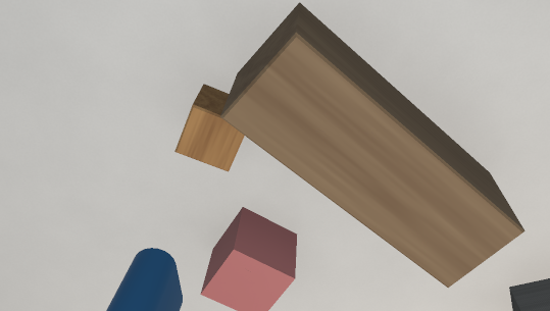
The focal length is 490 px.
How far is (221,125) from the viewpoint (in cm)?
18.5

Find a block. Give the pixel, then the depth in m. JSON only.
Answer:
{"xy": [368, 149], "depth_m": 0.162}

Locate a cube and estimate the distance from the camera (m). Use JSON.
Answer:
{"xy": [209, 132], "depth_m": 0.187}

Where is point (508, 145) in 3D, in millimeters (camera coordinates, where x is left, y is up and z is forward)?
(-100, 4, 205)

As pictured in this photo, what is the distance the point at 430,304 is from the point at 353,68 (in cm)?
14.8

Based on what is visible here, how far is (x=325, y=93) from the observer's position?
0.504 feet

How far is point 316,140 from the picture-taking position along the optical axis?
0.531ft

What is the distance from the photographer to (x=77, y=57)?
19.9 centimetres

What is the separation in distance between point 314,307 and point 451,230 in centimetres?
10.5

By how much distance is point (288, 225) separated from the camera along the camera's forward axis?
233 mm

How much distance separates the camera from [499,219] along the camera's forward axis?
173mm

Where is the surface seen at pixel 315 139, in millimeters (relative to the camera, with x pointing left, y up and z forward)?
(-14, 5, 162)

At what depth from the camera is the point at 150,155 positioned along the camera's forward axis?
8.63 inches

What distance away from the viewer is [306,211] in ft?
0.750
